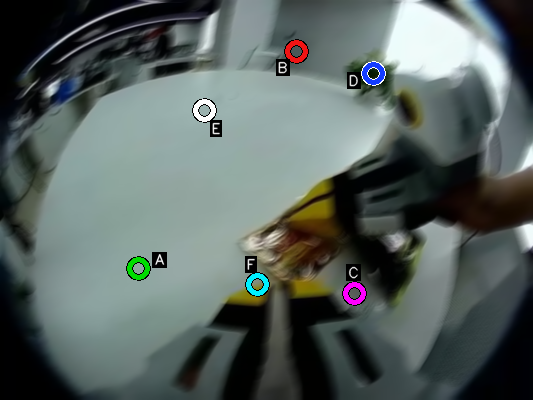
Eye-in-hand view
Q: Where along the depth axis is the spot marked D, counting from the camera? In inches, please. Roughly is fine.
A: 25 in
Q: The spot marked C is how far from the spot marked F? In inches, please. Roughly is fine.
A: 3 in
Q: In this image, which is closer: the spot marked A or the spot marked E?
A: The spot marked A
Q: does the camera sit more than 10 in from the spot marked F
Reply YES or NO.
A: NO
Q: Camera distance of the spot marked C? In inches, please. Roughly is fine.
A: 5 in
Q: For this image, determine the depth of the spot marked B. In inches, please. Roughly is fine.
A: 89 in
